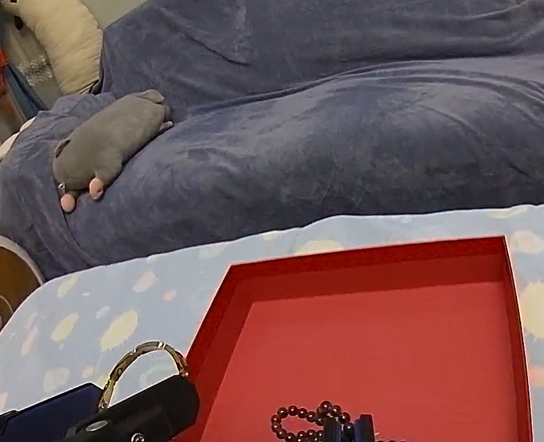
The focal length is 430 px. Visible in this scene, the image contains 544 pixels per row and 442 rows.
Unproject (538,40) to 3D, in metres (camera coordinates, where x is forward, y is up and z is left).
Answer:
(0.900, 0.523, -0.648)

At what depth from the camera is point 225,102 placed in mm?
1385

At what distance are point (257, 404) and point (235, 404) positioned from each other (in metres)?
0.020

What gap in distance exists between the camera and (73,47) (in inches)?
64.55

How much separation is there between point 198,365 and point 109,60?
163.4 cm

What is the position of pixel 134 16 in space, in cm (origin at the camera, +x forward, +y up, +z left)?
(150.8, 83.2, 56.1)

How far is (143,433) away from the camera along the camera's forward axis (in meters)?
0.114

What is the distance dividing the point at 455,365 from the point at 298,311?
15.3 centimetres

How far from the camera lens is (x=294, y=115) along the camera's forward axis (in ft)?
3.301

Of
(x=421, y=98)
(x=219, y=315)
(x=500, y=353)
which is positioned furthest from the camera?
(x=421, y=98)

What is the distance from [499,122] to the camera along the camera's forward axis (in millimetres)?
731

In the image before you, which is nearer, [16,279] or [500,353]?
[500,353]

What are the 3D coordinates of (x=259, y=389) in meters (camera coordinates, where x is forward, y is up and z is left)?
(0.324, -0.133, 0.013)

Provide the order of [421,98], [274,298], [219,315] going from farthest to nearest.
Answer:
[421,98] > [274,298] > [219,315]

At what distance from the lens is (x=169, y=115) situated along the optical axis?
1.444m

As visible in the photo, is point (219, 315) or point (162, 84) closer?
point (219, 315)

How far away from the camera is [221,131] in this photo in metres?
1.138

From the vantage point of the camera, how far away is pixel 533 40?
35.73 inches

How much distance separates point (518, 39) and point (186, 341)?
106.9 centimetres

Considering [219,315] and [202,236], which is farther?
[202,236]

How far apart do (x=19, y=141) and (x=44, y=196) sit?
28.9cm

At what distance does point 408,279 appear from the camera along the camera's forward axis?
34.3cm

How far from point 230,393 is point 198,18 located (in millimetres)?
1416
